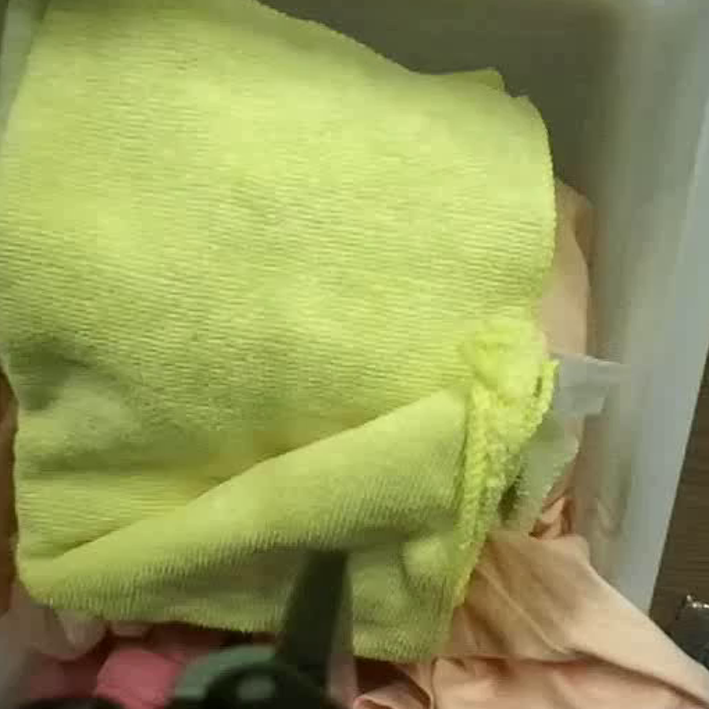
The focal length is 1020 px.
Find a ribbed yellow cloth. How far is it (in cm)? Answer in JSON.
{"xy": [267, 217], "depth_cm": 28.8}
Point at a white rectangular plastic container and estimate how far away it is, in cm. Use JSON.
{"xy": [626, 27], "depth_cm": 33.3}
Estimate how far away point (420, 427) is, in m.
0.279
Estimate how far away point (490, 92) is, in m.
0.322
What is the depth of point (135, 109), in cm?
29.1
